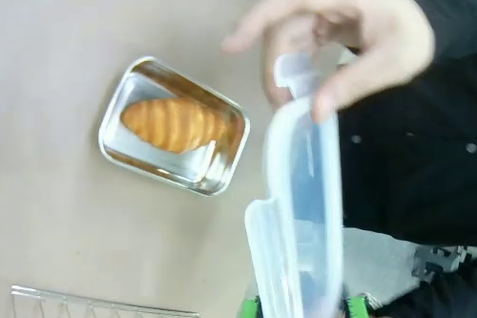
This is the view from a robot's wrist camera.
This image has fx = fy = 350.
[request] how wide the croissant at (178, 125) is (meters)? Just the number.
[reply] 0.069
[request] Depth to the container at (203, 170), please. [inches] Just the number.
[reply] 19.3
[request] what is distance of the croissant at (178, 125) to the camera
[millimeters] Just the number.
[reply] 408
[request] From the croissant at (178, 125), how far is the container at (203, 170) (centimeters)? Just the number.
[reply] 9.5
